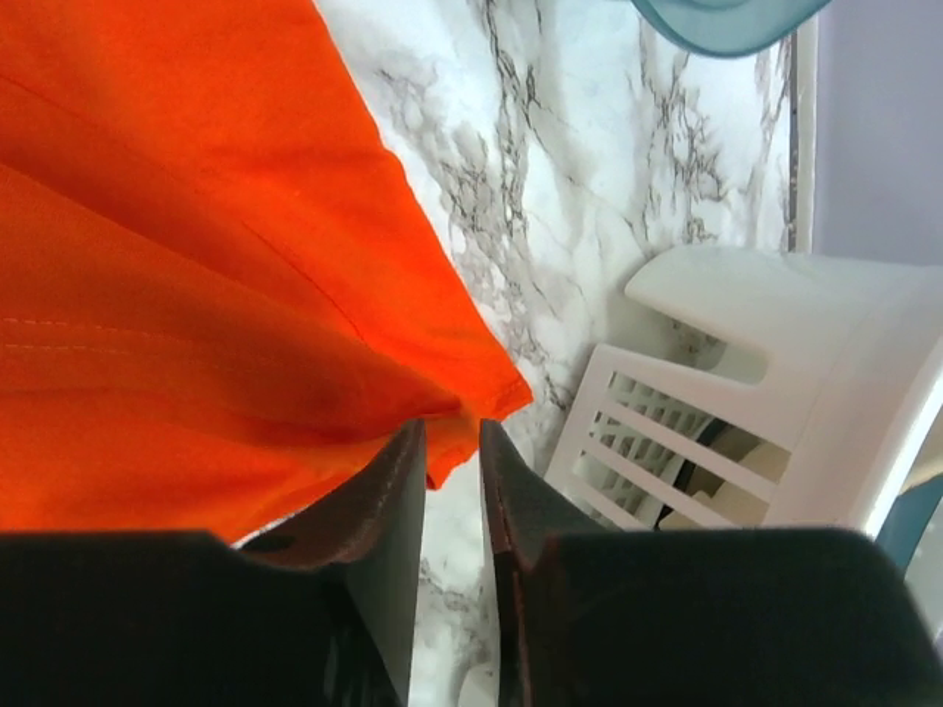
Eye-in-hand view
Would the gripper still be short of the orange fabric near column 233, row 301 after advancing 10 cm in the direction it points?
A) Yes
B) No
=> B)
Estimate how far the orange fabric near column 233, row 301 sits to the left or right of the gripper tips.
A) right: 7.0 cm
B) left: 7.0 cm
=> B)
